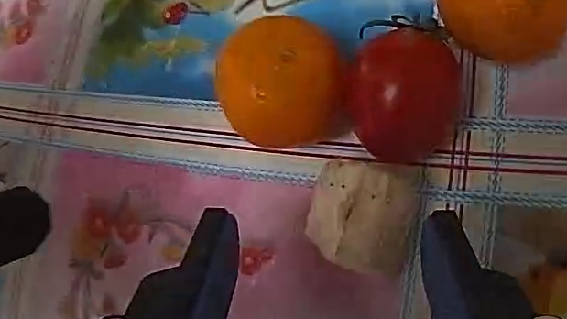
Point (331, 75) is 22 mm above the tabletop.
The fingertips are 19 mm off the tabletop.
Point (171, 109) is 0 mm above the tabletop.
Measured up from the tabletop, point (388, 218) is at 21 mm.
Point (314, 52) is 25 mm above the tabletop.
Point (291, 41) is 26 mm above the tabletop.
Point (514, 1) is 27 mm above the tabletop.
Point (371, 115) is 24 mm above the tabletop.
